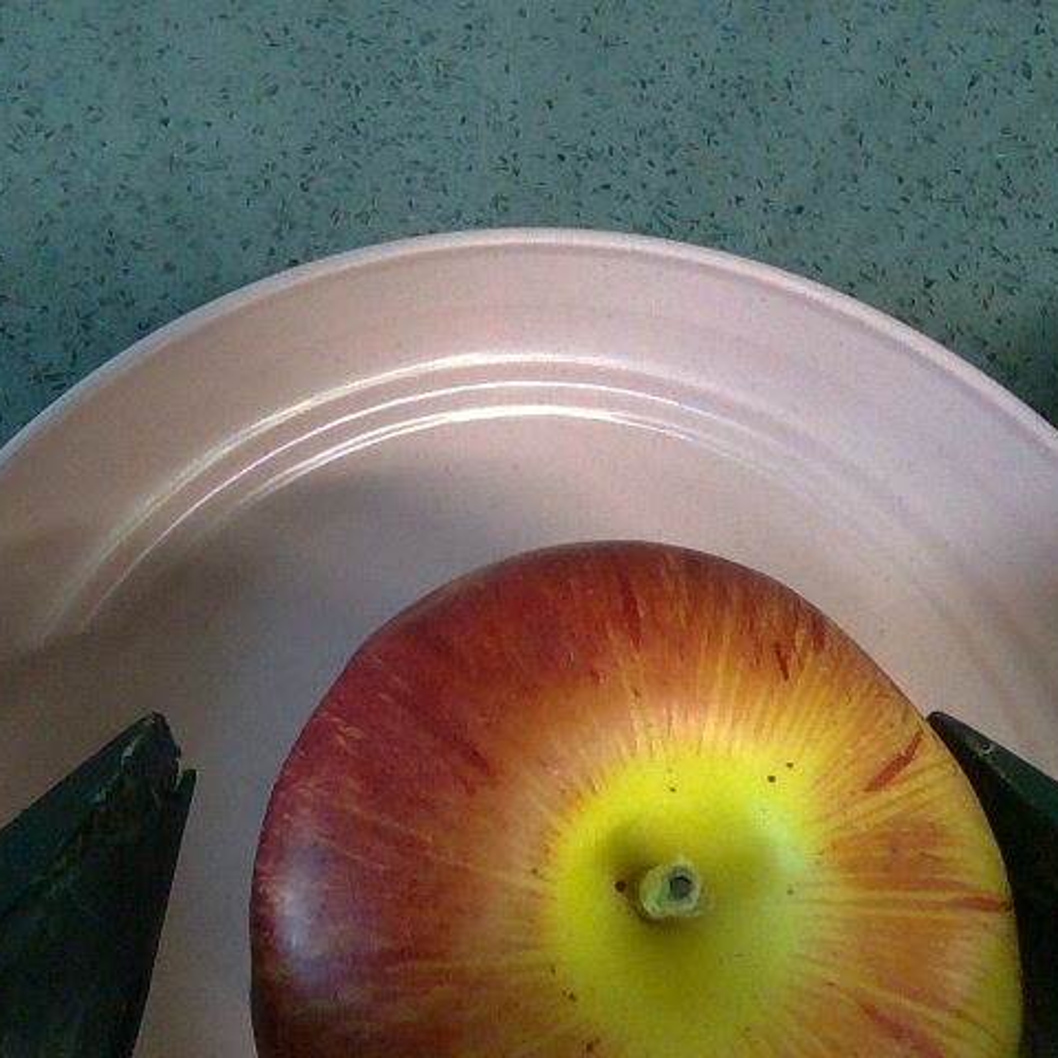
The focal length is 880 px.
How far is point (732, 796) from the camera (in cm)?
7.5
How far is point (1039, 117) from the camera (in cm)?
19.8
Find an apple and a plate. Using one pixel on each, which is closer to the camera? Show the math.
Apple: at (629, 816), depth ~ 7.3 cm
Plate: at (406, 419), depth ~ 14.7 cm
Compare the depths: 7.3 < 14.7
Closer: apple
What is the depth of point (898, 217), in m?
0.185
